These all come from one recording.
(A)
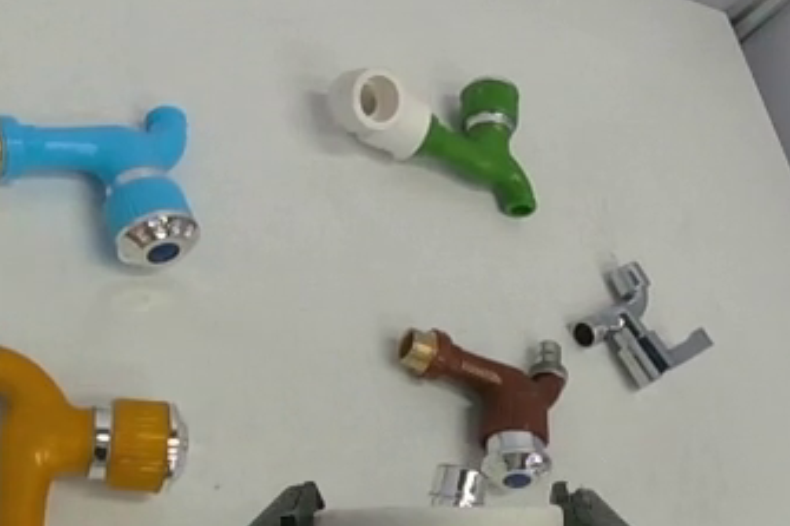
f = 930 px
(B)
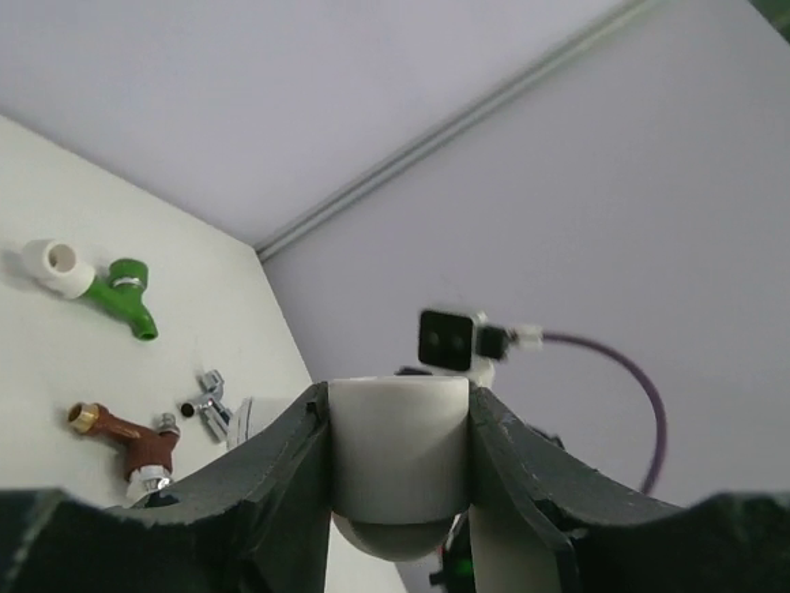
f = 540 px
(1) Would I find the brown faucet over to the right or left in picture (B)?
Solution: Left.
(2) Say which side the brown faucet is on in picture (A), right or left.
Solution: Right.
